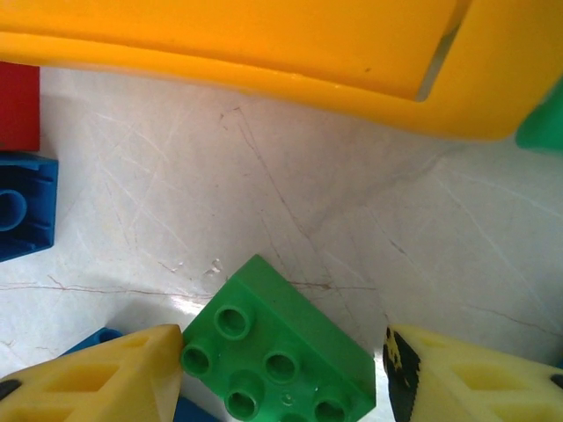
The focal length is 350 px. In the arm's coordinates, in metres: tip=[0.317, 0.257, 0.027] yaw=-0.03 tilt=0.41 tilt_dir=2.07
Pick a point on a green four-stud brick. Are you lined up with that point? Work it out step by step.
Green four-stud brick: at (264, 362)
Spot straight below the gripper: (282, 342)
Error right in the picture ≈ -0.003 m
Error up in the picture ≈ 0.000 m
Picture right, in the arm's axes = (cos(yaw), sin(yaw)) = (cos(-0.03), sin(-0.03)) = (1.000, -0.030)
Picture up, in the arm's axes = (-sin(yaw), cos(yaw)) = (0.030, 1.000)
Move = error right × picture right + error up × picture up = -0.003 × (1.000, -0.030) + 0.000 × (0.030, 1.000) = (-0.003, 0.000) m
Goal = tip + move = (0.317, 0.257) + (-0.003, 0.000) = (0.314, 0.257) m
Distance to move = √((-0.003)² + 0.000²) = 0.003 m
Lined up (within 0.02 m)? 0.003 < 0.02, so yes
